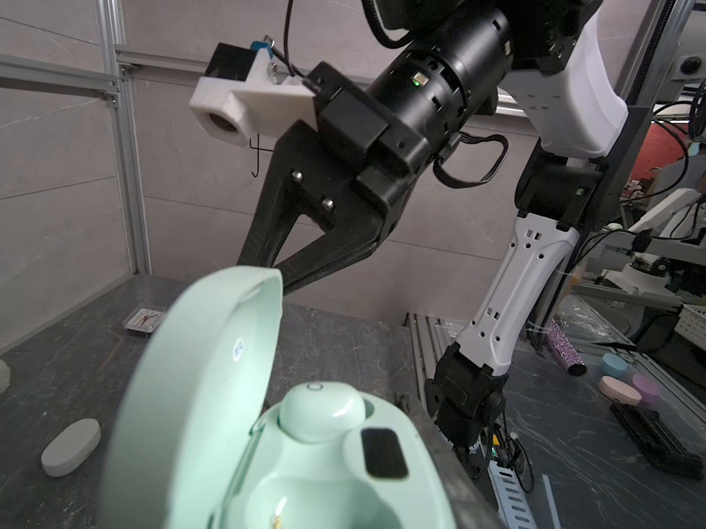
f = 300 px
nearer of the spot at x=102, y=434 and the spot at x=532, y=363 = spot at x=102, y=434
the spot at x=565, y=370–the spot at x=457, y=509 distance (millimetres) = 775
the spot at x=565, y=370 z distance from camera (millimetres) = 674
